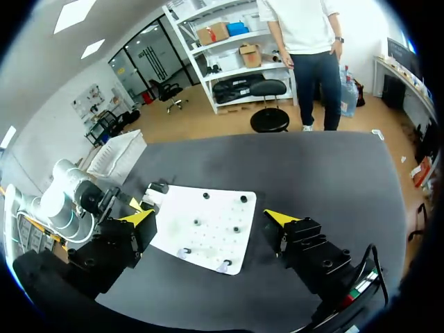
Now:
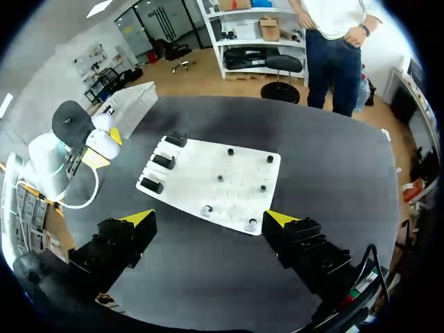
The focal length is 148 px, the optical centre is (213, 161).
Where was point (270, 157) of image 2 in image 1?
[244, 197]
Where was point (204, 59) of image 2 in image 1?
[196, 96]
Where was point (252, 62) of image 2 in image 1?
[241, 92]
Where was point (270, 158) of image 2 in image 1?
[244, 198]
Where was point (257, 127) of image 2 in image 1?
[233, 166]
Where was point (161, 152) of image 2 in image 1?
[147, 198]
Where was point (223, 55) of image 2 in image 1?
[212, 90]
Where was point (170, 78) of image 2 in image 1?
[165, 118]
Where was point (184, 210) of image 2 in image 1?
[167, 251]
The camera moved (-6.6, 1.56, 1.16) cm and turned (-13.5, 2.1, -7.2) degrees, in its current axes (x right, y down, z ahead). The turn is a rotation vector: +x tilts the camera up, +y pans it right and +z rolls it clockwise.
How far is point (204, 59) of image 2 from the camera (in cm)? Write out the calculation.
Match in image 1: (196, 96)
Lens distortion: too large to triangulate
Depth by eye ≈ 252.0 cm
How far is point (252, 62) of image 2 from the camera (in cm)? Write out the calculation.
Match in image 1: (241, 92)
Lens distortion: too large to triangulate
Depth by eye ≈ 153.5 cm
